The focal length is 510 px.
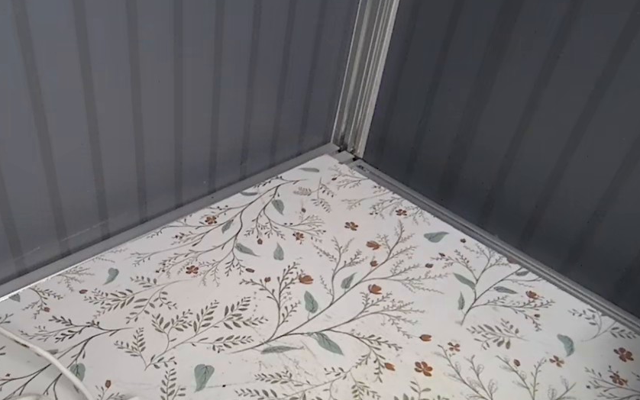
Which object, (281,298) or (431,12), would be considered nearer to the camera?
(281,298)

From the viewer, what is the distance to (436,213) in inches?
28.57

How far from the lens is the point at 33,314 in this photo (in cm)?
47.0

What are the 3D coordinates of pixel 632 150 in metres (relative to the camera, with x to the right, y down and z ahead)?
(0.309, -0.037, 0.659)

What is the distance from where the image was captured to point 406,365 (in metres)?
0.51

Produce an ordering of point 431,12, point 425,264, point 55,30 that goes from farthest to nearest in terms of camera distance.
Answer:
1. point 431,12
2. point 425,264
3. point 55,30

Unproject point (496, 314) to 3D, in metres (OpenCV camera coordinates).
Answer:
(0.175, 0.116, 0.590)

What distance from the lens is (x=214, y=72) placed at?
647 millimetres

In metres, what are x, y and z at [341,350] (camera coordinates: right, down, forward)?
(0.020, 0.138, 0.511)

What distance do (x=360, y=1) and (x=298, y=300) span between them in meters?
0.42

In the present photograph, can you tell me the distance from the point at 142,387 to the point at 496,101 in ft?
1.78

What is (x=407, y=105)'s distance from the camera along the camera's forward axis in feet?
2.71

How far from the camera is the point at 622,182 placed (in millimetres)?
670

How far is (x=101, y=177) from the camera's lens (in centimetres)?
57.7

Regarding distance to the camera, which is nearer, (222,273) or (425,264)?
(222,273)

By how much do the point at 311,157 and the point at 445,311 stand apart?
316mm

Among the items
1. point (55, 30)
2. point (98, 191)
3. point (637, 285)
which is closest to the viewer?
point (55, 30)

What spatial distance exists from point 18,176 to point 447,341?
467 millimetres

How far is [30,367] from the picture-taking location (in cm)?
42.1

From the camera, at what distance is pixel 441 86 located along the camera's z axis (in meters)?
0.78

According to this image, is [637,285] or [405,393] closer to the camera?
[405,393]

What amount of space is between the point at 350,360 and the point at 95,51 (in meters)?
0.38

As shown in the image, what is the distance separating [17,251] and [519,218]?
2.057 feet
